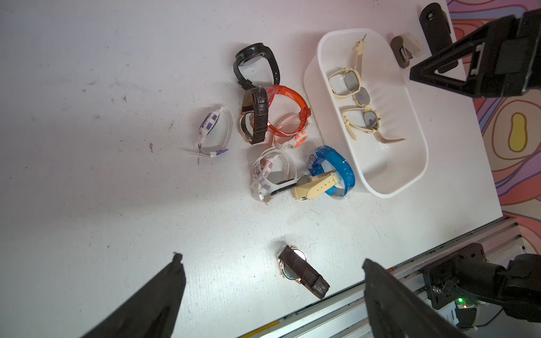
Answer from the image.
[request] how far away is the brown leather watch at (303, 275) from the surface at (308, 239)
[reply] 2.8 in.
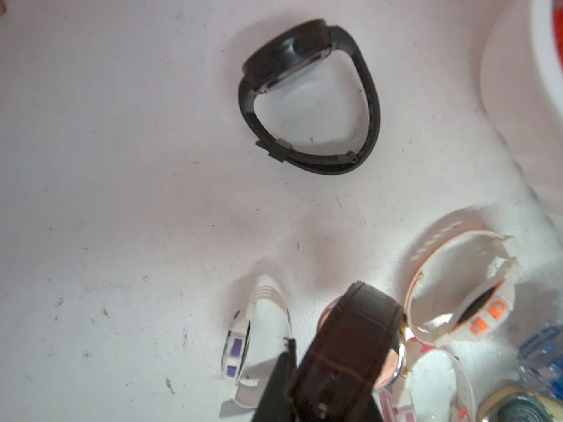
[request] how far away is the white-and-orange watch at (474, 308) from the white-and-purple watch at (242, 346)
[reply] 4.6 in.
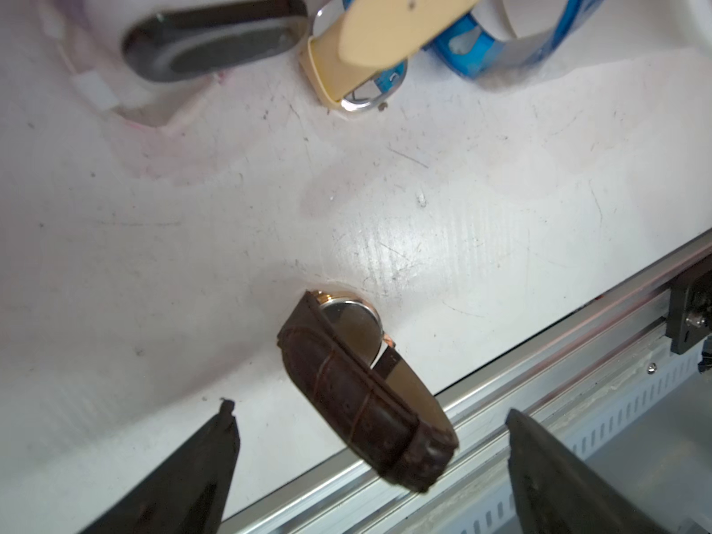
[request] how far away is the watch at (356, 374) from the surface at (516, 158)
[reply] 5.0 in.
